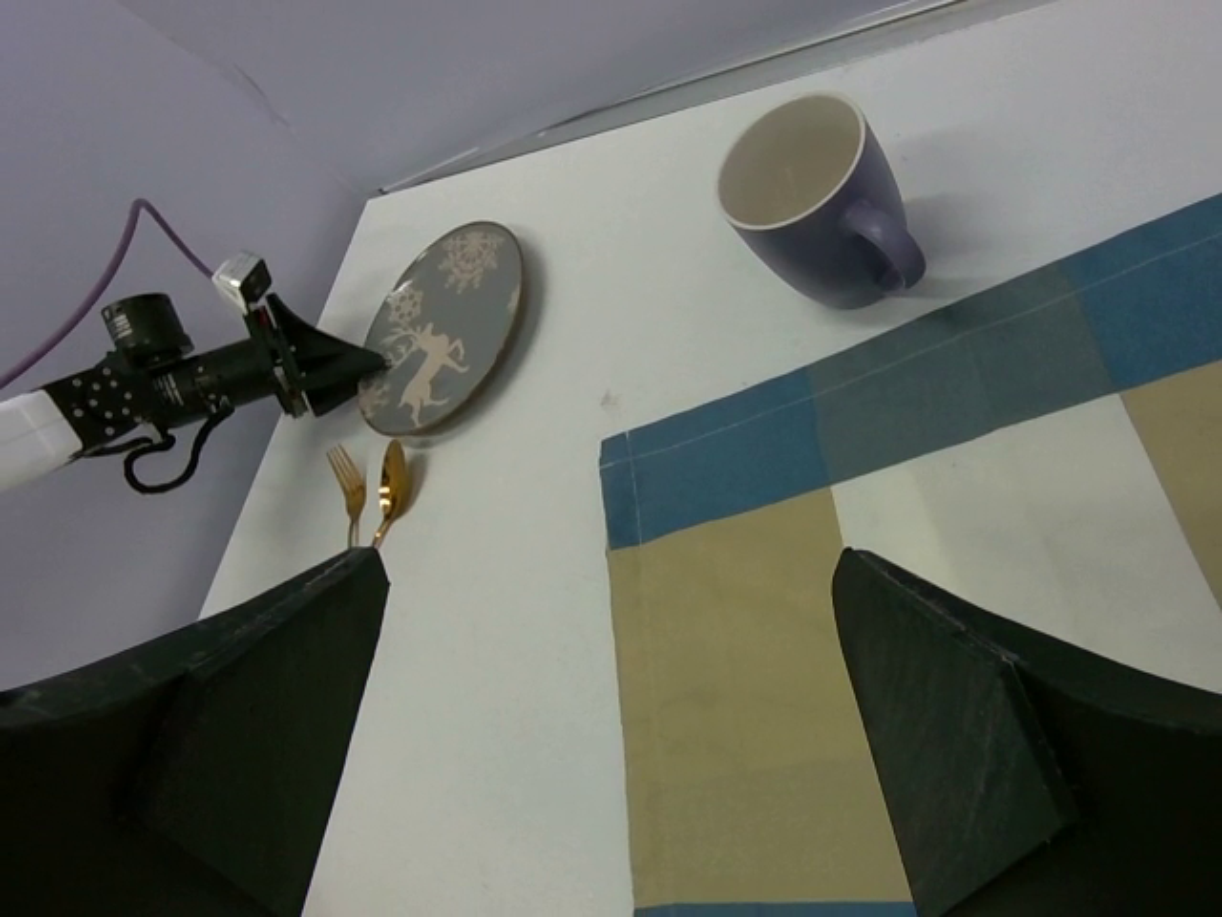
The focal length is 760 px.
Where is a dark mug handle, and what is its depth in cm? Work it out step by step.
Pixel: (863, 218)
Edge pixels: (859, 201), (912, 285)
Size in the image = sqrt((912 - 859)**2 + (285 - 201)**2) = 99 px
Physical size ~ 4.7 cm
Depth = focal length * physical size / size in the image = 760 * 4.7 / 99 = 36.1 cm
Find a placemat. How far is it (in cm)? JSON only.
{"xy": [1016, 444], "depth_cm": 35.1}
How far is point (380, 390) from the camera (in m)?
0.700
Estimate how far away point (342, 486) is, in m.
0.696
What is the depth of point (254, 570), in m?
0.745
